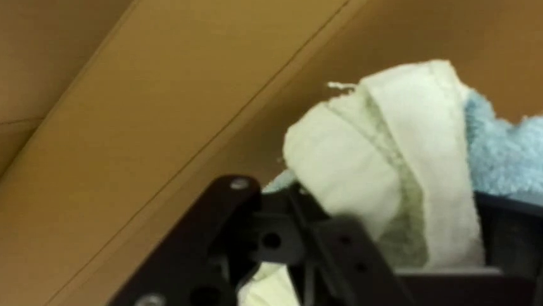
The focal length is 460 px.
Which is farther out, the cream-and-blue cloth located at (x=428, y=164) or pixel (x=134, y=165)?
pixel (x=134, y=165)
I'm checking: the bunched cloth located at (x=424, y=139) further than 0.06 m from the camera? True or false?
true
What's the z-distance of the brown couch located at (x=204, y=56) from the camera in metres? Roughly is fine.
roughly 0.22 m
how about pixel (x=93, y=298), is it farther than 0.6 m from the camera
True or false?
false
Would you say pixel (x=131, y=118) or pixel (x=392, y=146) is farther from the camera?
pixel (x=131, y=118)
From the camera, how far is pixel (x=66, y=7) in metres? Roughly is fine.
roughly 0.37 m
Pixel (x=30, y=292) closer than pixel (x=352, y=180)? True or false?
false
